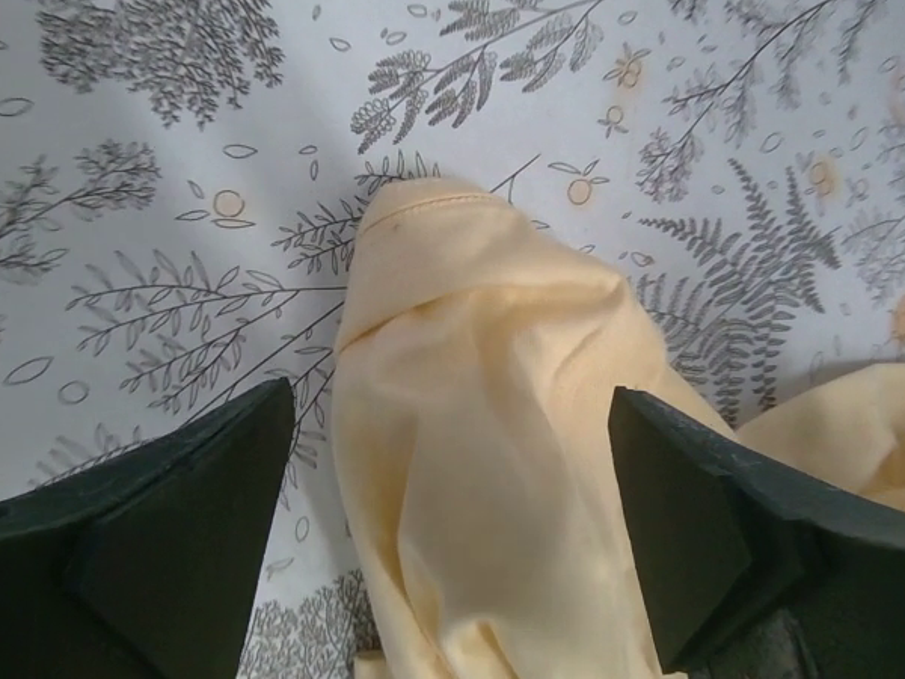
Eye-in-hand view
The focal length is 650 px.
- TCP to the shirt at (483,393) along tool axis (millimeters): 9
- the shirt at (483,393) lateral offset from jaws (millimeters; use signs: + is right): 8
